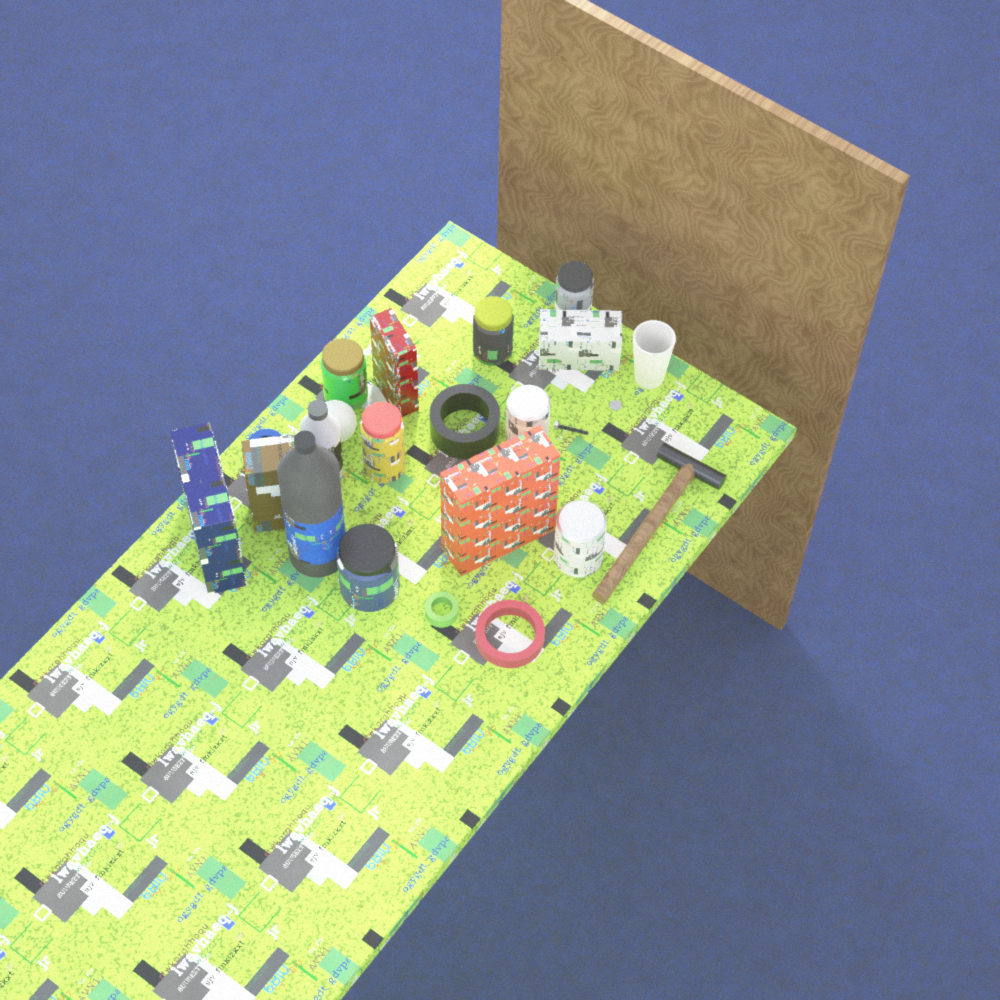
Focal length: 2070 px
Operator: Does the jar at (344, 372) surpass 0.03 metres in width? Return a boolean.
Robot: True
Operator: What's the physical length of the jar at (344, 372)? Tell me briefly.
Robot: Around 0.10 metres, longest side.
